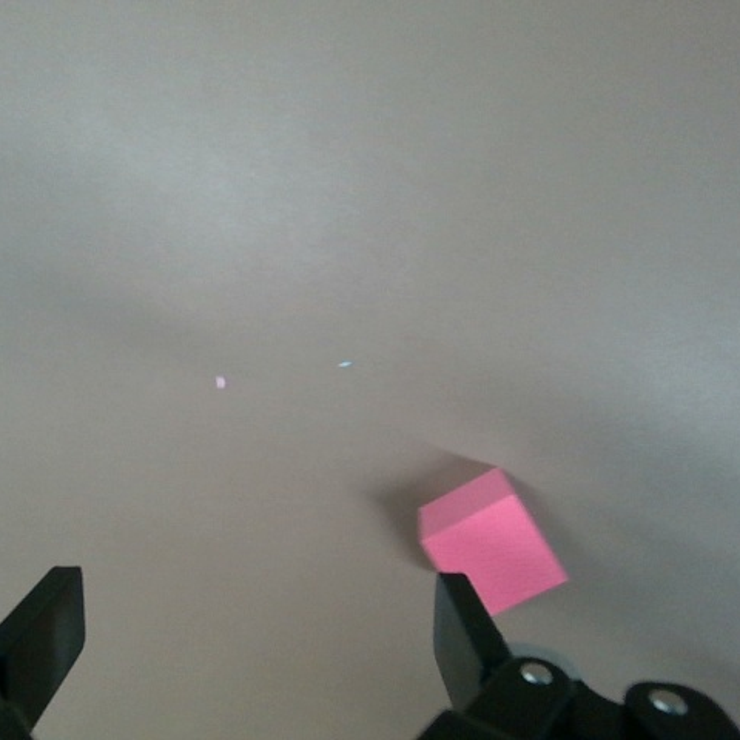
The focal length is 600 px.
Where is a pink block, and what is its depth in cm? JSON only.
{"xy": [480, 532], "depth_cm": 34.1}
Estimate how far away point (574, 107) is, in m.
0.36
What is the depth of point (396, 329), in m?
0.40
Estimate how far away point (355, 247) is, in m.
0.40
